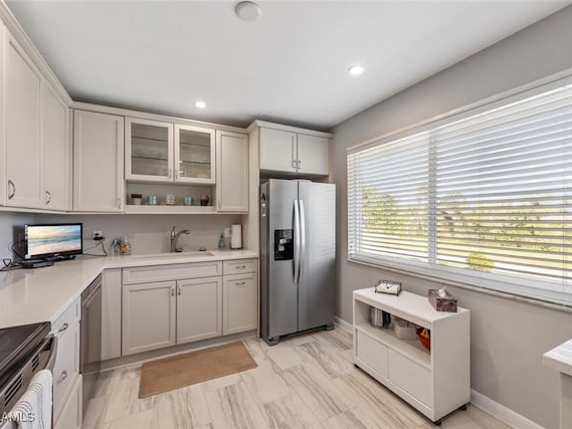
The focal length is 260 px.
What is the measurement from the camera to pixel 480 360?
1.85 meters

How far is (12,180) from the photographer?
4.78 feet

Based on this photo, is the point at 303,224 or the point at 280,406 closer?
the point at 280,406

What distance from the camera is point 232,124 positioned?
331cm

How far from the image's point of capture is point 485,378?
182 centimetres

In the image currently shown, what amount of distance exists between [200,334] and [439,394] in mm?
2121

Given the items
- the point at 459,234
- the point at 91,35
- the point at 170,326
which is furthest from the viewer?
the point at 170,326

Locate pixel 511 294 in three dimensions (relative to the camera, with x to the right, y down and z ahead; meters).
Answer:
(1.46, 0.52, 1.69)

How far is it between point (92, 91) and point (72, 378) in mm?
2367

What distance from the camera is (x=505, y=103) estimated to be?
1729 mm

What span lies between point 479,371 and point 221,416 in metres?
1.84

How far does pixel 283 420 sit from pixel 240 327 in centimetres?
123

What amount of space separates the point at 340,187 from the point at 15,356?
9.88ft

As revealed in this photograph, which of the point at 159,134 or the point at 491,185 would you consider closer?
the point at 491,185

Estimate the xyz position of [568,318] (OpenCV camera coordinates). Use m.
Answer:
(1.58, 0.59, 1.46)

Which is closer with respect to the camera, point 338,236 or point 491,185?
point 491,185

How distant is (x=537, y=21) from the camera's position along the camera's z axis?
1.58 m

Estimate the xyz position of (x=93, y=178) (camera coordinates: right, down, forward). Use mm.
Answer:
(-1874, -352, 2545)

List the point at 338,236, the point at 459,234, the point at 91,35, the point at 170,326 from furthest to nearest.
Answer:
the point at 338,236 → the point at 170,326 → the point at 459,234 → the point at 91,35

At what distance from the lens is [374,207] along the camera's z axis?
2.81 meters

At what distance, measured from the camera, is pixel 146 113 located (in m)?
2.80

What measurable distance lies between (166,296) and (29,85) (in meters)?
1.90

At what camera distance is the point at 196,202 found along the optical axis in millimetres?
3268
